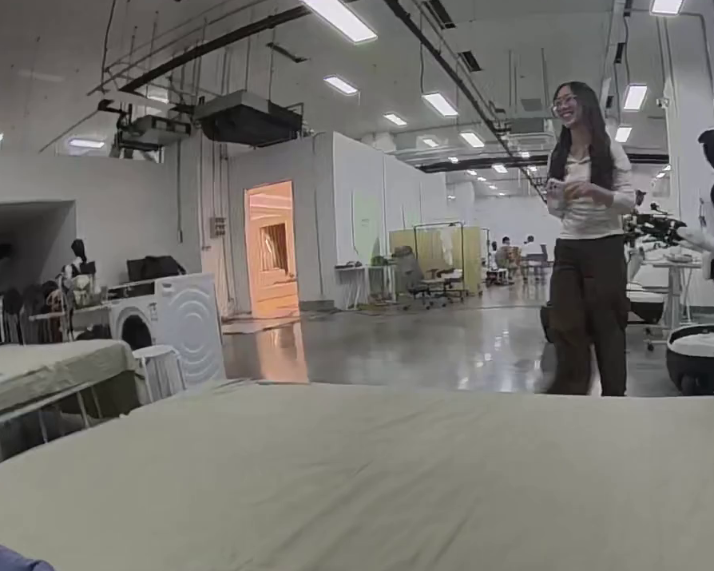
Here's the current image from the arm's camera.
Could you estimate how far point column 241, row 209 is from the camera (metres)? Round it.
It's about 8.63 metres away.
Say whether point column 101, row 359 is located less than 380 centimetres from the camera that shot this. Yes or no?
Yes
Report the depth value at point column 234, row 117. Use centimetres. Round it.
Around 698 centimetres.
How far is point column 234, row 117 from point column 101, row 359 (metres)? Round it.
About 5.83 metres apart.
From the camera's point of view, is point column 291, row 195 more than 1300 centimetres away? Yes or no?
No
